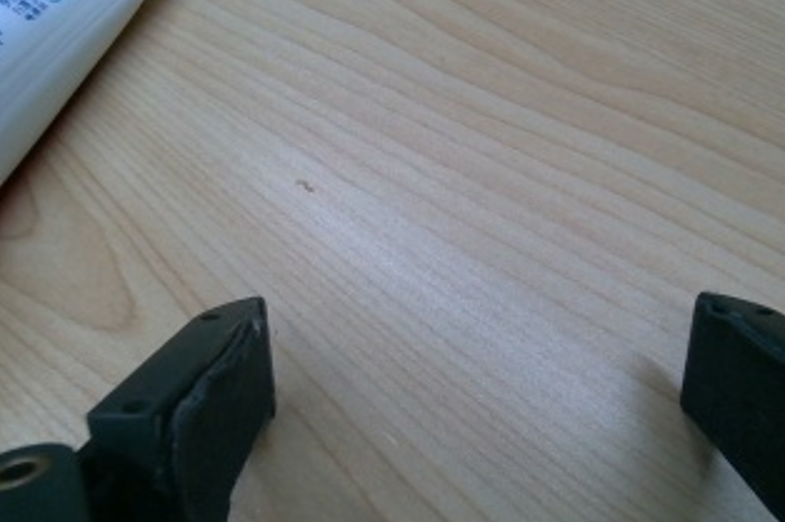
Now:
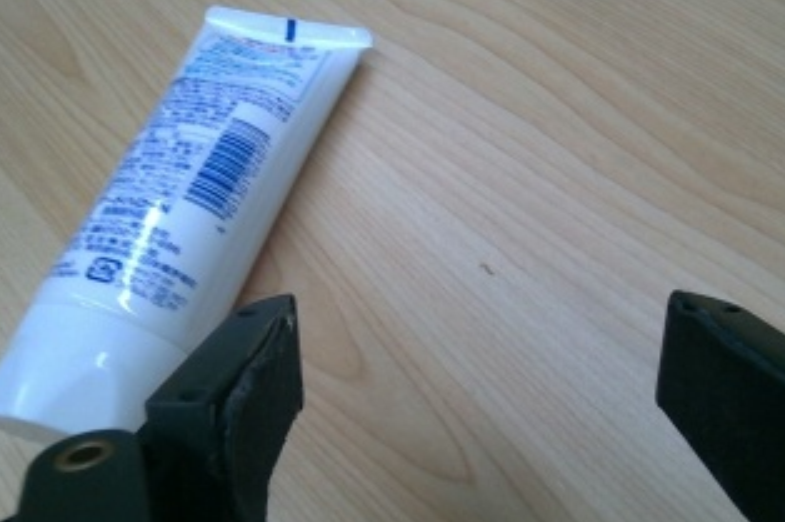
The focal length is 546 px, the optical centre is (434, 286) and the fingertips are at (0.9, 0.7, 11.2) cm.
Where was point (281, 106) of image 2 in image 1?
[26, 1]
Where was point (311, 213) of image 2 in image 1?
[87, 142]
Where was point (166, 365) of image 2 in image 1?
out of view
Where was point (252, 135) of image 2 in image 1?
out of view
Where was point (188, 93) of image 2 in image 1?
out of view
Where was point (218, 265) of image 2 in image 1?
out of view
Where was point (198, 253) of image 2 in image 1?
out of view
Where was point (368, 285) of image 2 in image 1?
[152, 217]
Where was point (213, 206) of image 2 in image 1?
out of view
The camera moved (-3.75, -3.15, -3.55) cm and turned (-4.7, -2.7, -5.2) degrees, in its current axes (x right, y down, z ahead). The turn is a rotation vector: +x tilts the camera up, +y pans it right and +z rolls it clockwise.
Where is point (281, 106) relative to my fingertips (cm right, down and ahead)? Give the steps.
In image 1: (26, 1)
Lens distortion: small
Corrected for the turn = (26, 1) rotated by (4.7, 2.7, 5.2) degrees = (75, -84)
Shift in x = 75 − 281 = -206 px
Pixels from centre = 75 − 434 = -359 px
Depth = (focal length × move right − pixels from centre × move ahead) ÷ shift = (546 × (-3.75) − (-359) × (-3.55)) ÷ (-206) = (-2047.5 − 1274.45) ÷ (-206) = -3321.95 ÷ (-206) = 16.1 cm
Right of the camera = (x − centre x) × depth ÷ focal length = (281 − 434) × 16.1 ÷ 546 = -4.5 cm
Down from the camera = (y − centre y) × depth ÷ focal length = (106 − 286) × 16.1 ÷ 546 = -5.3 cm
Offset = (right, down, depth) − fingertips = (-4.5, -5.3, 16.1) − (0.9, 0.7, 11.2) = (-5.4, -6.0, 4.9) cm
If I closed now, would that point be between the fingertips? no
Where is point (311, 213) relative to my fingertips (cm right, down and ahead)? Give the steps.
In image 1: (87, 142)
Lens distortion: small
Corrected for the turn = (87, 142) rotated by (4.7, 2.7, 5.2) degrees = (130, 68)
Shift in x = 130 − 311 = -181 px
Pixels from centre = 130 − 434 = -304 px
Depth = (focal length × move right − pixels from centre × move ahead) ÷ shift = (546 × (-3.75) − (-304) × (-3.55)) ÷ (-181) = (-2047.5 − 1079.2) ÷ (-181) = -3126.7 ÷ (-181) = 17.3 cm
Right of the camera = (x − centre x) × depth ÷ focal length = (311 − 434) × 17.3 ÷ 546 = -3.9 cm
Down from the camera = (y − centre y) × depth ÷ focal length = (213 − 286) × 17.3 ÷ 546 = -2.3 cm
Offset = (right, down, depth) − fingertips = (-3.9, -2.3, 17.3) − (0.9, 0.7, 11.2) = (-4.8, -3.0, 6.1) cm
If I closed now, would that point be between the fingertips? no
